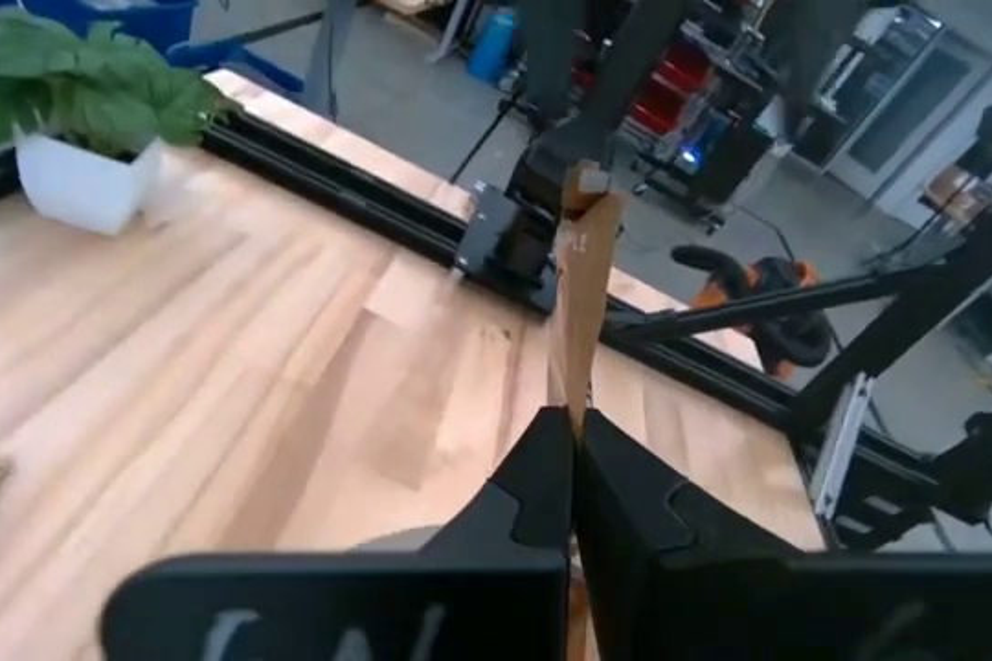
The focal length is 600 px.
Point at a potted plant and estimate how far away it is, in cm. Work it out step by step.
Position in the image: (85, 98)
Edge pixels: (16, 163), (128, 36)
Size in the image = √((128 − 16)² + (163 − 36)²) = 169 px
Real size ≈ 11.0 cm
Distance from the camera = focal length × real size ÷ size in the image = 600 × 11.0 ÷ 169 = 39.1 cm
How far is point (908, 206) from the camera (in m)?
4.659
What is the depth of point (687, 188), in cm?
397.4
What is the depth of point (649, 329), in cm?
61.9
